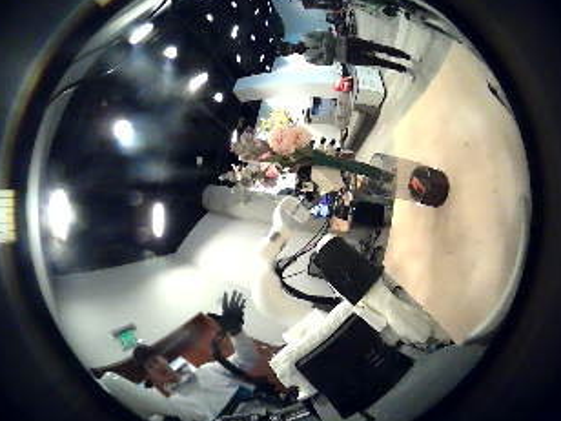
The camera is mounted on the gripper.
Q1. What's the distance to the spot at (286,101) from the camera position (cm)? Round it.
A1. 406 centimeters

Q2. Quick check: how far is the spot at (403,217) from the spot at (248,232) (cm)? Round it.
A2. 251 centimeters

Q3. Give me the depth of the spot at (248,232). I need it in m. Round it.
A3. 2.66 meters

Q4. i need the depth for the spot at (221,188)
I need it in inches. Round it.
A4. 114 inches

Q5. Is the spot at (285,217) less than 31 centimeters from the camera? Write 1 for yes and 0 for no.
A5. 0

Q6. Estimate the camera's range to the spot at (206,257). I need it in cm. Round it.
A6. 217 centimeters

